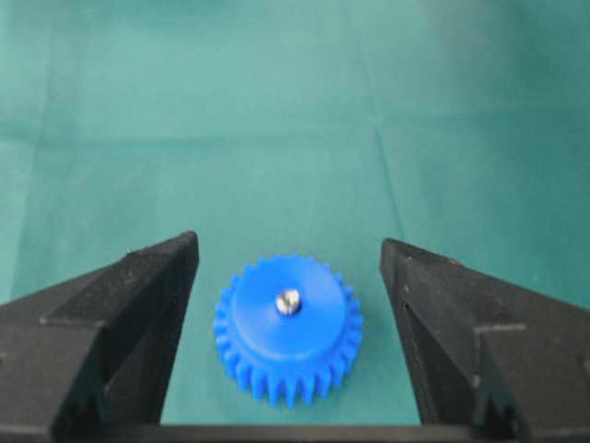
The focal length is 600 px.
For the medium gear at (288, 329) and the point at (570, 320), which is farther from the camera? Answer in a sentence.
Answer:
The more distant is the medium gear at (288, 329).
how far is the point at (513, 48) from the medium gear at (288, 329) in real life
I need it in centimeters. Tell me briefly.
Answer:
About 33.4 centimetres.
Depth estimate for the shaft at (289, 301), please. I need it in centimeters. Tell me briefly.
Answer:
30.6 centimetres from the camera.
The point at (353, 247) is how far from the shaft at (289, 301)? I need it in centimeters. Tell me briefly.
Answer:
approx 8.9 centimetres
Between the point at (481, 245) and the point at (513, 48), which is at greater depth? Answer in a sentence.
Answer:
The point at (513, 48) is the farther one.
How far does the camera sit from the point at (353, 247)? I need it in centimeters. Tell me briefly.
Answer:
Estimated at 38.1 centimetres.
